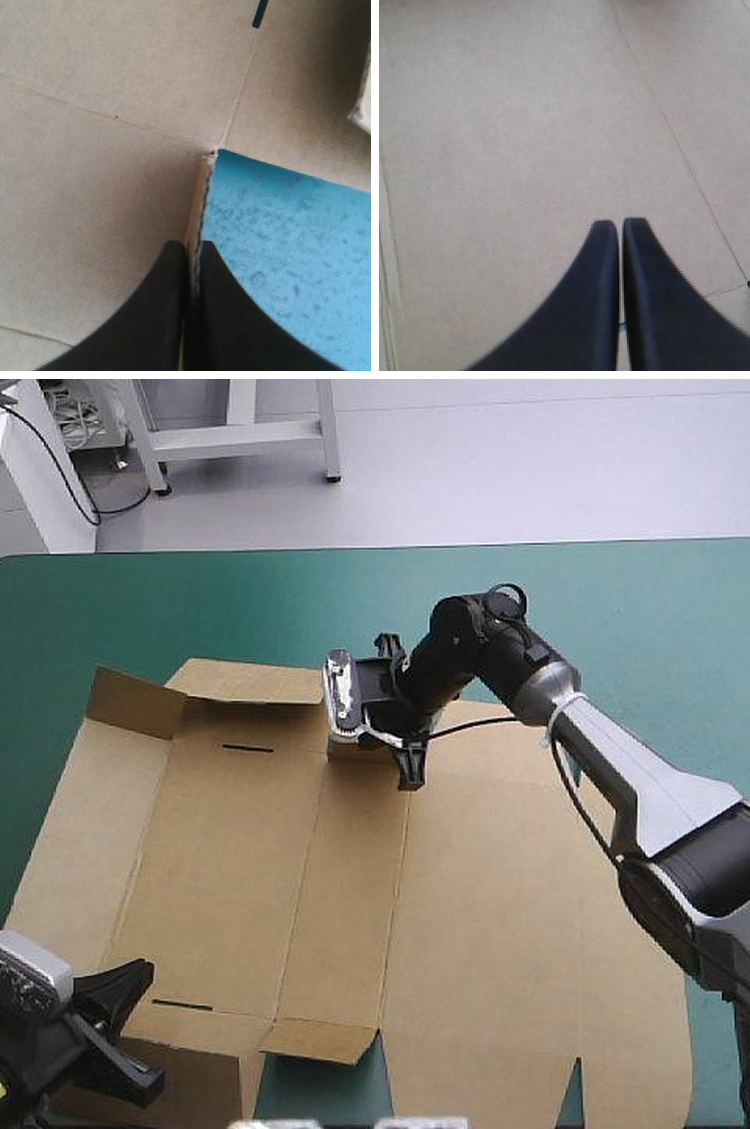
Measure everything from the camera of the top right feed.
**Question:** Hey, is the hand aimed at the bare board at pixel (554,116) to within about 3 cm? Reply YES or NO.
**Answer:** NO

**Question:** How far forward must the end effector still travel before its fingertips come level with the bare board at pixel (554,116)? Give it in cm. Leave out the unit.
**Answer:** 18.5

